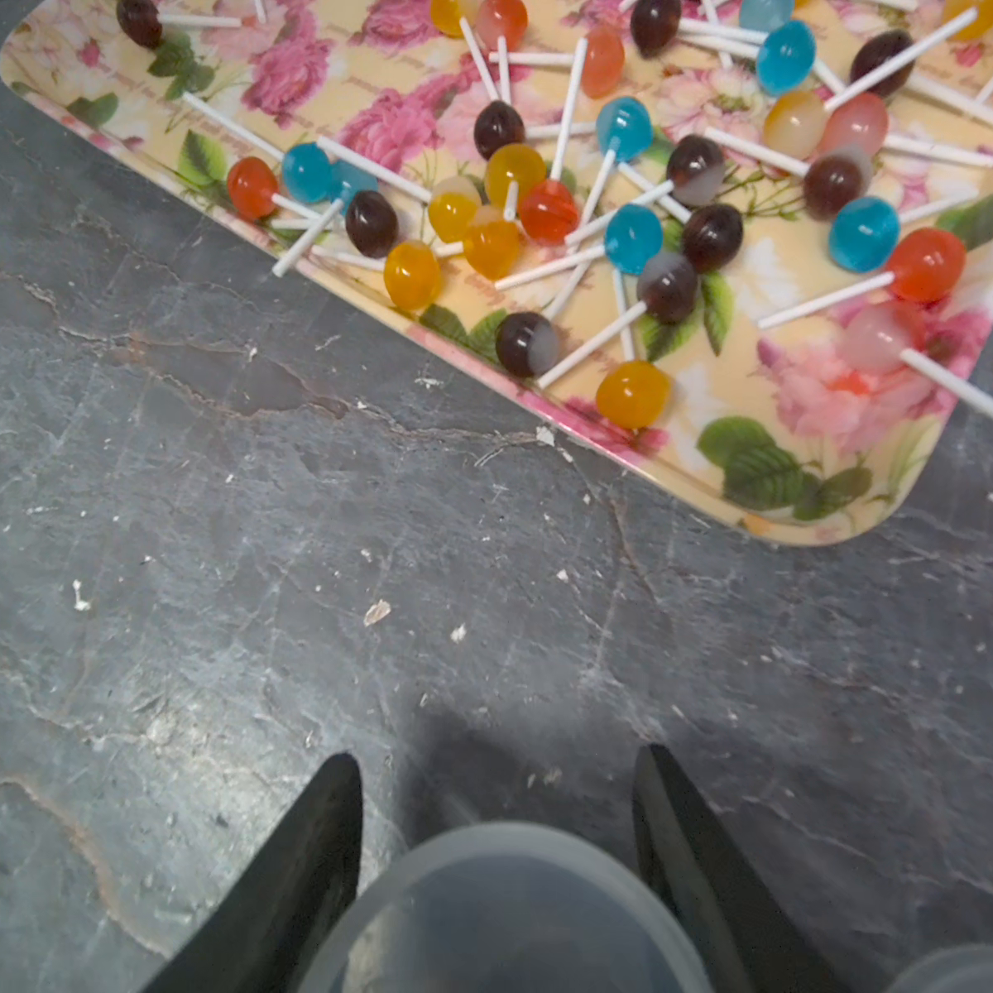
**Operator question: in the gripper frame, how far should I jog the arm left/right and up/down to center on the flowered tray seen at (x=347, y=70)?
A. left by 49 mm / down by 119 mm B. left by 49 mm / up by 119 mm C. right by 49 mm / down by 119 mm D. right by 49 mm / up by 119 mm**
B.

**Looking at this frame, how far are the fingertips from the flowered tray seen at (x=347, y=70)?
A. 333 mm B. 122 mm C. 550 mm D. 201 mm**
D.

